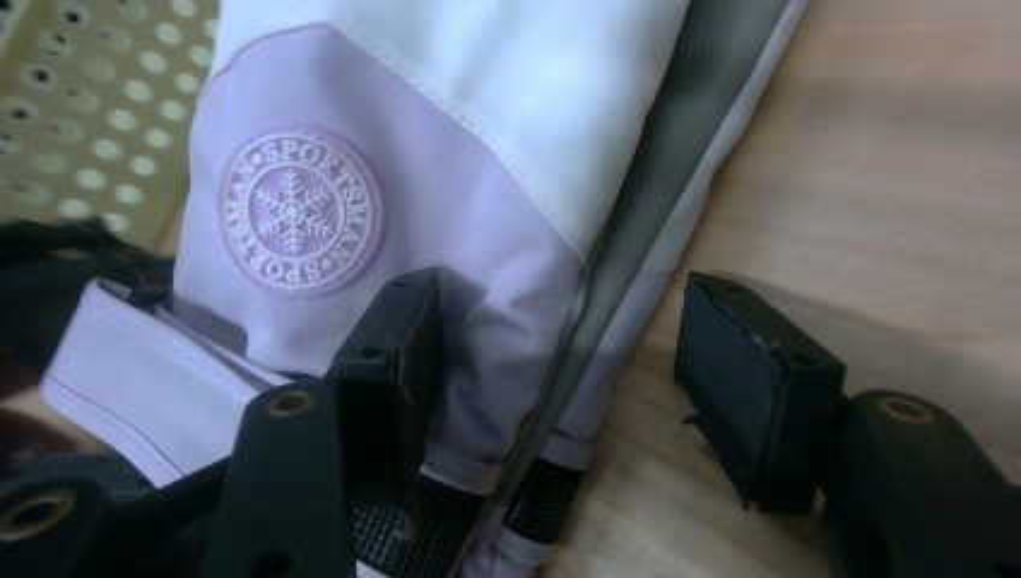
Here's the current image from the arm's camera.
camera-to-snowflake badge distance: 3.7 inches
the snowflake badge measured width: 1.2 inches
